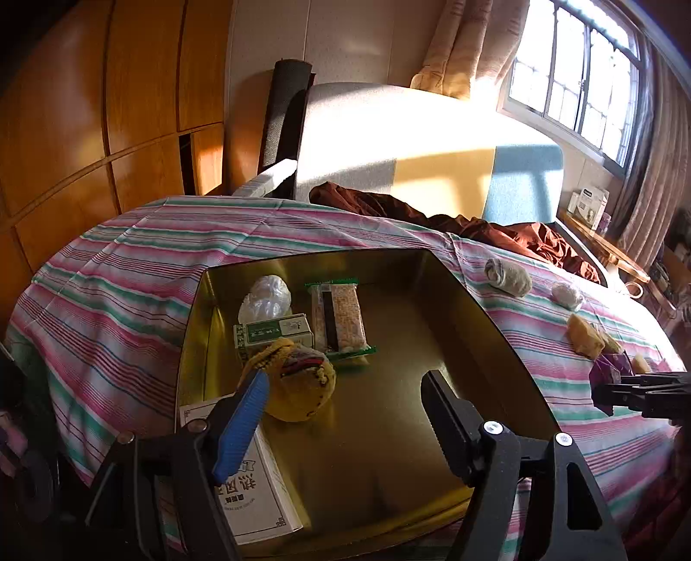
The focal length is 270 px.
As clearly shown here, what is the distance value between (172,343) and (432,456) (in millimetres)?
279

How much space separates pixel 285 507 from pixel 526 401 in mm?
210

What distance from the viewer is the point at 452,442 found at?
0.240 ft

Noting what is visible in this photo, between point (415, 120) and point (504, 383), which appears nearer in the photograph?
point (504, 383)

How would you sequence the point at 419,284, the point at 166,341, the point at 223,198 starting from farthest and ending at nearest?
the point at 223,198 > the point at 419,284 > the point at 166,341

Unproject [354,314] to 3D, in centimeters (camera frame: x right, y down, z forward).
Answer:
(1.1, 1.3, 27.2)

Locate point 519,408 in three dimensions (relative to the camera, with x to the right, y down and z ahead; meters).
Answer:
(0.163, 0.098, 0.192)

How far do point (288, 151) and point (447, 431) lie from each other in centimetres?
112.5

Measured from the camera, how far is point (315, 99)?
80.9cm

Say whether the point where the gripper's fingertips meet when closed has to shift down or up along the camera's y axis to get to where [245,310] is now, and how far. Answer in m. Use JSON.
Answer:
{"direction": "up", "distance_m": 0.027}

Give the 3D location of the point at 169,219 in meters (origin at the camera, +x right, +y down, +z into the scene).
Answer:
(-0.385, -0.184, 0.475)

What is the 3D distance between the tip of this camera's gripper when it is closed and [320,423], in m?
0.10

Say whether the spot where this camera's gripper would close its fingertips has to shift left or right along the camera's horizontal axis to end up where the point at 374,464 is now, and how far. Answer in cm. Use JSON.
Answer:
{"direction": "right", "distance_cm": 2.4}

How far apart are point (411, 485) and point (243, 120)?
1.50m

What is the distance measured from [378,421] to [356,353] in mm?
67

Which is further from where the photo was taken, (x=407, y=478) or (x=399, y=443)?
(x=399, y=443)

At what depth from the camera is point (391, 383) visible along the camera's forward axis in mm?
237

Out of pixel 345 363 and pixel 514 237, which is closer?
pixel 345 363

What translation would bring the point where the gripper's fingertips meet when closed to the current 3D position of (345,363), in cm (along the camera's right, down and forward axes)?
(0.2, 2.4, 11.9)

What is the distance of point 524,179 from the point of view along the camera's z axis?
0.81 m

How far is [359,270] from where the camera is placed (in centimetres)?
32.5

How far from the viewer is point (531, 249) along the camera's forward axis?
0.58 metres

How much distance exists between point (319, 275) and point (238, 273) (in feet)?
0.32

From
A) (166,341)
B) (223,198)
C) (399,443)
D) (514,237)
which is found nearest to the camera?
(399,443)

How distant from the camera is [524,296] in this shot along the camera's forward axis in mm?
365

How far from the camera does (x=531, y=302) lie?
14.03 inches

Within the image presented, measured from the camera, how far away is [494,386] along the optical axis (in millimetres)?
229
